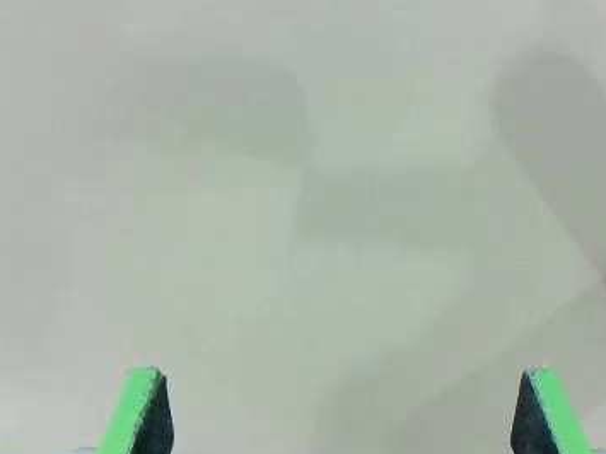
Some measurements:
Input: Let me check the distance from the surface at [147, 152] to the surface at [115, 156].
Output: 1.5 centimeters.
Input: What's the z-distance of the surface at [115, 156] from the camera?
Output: 26.3 centimeters.
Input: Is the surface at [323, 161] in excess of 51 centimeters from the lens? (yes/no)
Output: No.
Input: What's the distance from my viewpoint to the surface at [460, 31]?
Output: 25.4 centimeters.
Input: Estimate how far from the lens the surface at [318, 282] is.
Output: 26.2 centimeters.
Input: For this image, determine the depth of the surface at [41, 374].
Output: 27.0 centimeters.
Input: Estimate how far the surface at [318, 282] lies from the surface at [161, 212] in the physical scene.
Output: 7.5 centimeters.
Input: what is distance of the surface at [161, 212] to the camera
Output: 26.3 centimeters.
